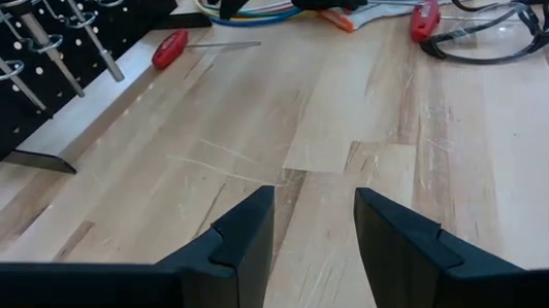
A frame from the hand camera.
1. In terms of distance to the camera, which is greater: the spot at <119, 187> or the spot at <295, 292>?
spot at <119, 187>
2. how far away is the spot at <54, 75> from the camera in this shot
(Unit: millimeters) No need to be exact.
314
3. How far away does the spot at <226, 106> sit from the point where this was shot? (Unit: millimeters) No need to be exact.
308
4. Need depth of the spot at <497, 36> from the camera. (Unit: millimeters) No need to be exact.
288
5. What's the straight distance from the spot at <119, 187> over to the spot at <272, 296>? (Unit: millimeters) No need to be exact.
157
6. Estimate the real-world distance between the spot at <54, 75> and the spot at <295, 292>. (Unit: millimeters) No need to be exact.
295
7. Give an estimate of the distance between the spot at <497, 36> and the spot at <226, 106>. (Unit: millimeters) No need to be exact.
253
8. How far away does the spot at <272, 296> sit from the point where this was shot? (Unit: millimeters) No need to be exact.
179
